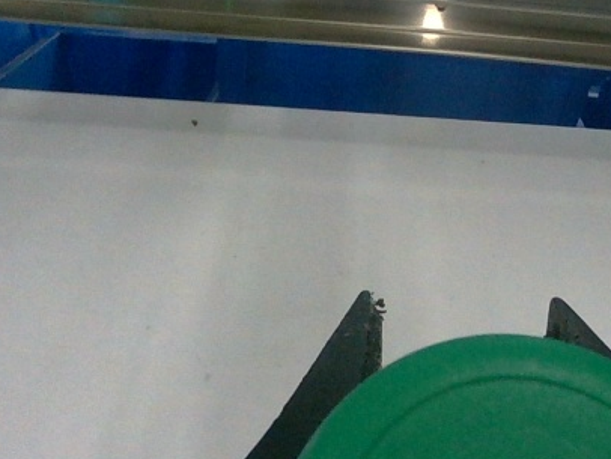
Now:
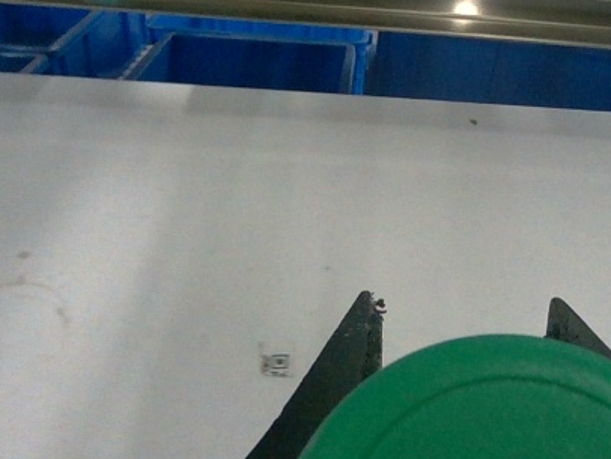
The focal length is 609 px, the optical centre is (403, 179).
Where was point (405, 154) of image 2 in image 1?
[94, 158]
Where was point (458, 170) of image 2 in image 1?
[144, 177]
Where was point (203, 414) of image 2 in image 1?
out of view
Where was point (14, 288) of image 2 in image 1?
out of view
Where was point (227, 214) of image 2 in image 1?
out of view
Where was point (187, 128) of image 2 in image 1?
out of view
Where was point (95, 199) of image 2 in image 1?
out of view
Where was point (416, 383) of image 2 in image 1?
on the gripper
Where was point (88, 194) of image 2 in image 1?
out of view
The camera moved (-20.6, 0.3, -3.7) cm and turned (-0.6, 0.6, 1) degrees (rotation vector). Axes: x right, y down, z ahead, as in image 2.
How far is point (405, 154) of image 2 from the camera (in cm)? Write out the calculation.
In image 1: (94, 158)
Lens distortion: small
Without the rotation = (94, 158) rotated by (0.6, -0.6, -1) degrees = (85, 157)
Parallax in x = 85 - 405 = -320 px
Pixels from centre = 85 - 403 = -318 px
Depth = (focal length · move right - pixels from centre · move ahead) / parallax = (609 · (-20.6) - (-318) · (-3.7)) / (-320) = (-12545.4 - 1176.6) / (-320) = -13722 / (-320) = 42.9 cm
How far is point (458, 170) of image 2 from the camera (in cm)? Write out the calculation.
In image 1: (144, 177)
Lens distortion: small
Without the rotation = (144, 177) rotated by (0.6, -0.6, -1) degrees = (136, 175)
Parallax in x = 136 - 458 = -322 px
Pixels from centre = 136 - 403 = -267 px
Depth = (focal length · move right - pixels from centre · move ahead) / parallax = (609 · (-20.6) - (-267) · (-3.7)) / (-322) = (-12545.4 - 987.9) / (-322) = -13533.3 / (-322) = 42.0 cm
